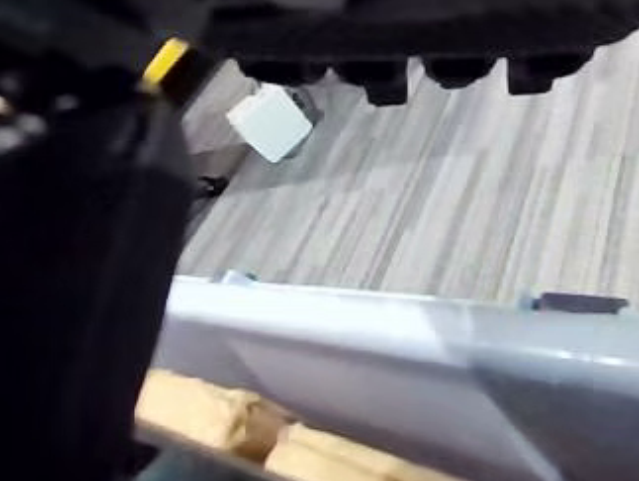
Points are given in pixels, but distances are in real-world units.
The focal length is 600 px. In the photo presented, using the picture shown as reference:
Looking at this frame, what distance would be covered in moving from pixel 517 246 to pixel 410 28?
881 mm

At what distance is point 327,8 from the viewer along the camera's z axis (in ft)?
0.205

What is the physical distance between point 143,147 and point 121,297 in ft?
0.053

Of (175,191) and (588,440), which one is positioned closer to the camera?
(175,191)

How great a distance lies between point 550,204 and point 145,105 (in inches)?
36.20

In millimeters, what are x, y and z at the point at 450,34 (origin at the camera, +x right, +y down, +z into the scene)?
(15, -24, 67)

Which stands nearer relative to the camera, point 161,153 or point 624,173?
point 161,153

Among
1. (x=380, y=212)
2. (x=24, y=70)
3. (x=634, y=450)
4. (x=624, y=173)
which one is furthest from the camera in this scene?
(x=380, y=212)

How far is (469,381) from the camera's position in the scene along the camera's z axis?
0.147 metres

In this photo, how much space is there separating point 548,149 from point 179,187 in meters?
0.992

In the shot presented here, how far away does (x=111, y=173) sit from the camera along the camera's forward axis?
0.058 m

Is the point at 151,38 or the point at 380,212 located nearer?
the point at 151,38

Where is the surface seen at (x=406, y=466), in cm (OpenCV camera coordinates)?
(2.1, 5.4, 15.0)

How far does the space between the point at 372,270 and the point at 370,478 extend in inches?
36.47

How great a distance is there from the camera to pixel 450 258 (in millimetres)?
971

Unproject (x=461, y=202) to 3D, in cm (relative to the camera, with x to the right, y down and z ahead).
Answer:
(24.8, -6.3, 102.3)

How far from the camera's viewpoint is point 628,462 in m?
0.125

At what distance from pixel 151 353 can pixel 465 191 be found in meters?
1.003

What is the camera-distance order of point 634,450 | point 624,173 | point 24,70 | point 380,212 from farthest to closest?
point 380,212
point 624,173
point 634,450
point 24,70

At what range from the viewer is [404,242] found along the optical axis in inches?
41.66

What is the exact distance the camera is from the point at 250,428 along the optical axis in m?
0.177

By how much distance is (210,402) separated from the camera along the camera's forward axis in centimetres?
19.5

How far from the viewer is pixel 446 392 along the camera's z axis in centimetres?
15.7
